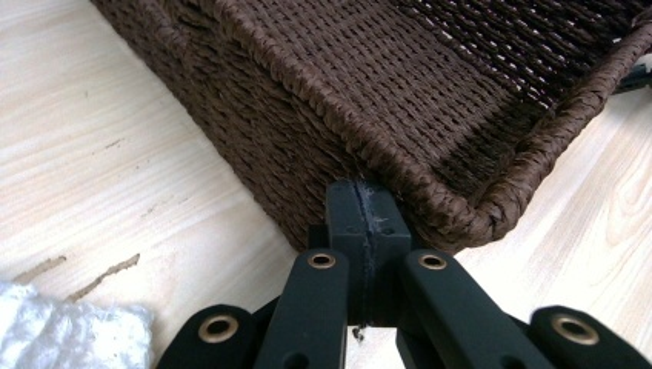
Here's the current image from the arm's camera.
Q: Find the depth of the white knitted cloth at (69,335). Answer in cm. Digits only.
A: 15.6
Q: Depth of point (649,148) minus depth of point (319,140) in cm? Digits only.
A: 17.7
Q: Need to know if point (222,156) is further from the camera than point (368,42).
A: No.
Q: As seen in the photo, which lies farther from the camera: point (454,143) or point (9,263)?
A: point (454,143)
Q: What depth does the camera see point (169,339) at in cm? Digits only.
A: 16.5
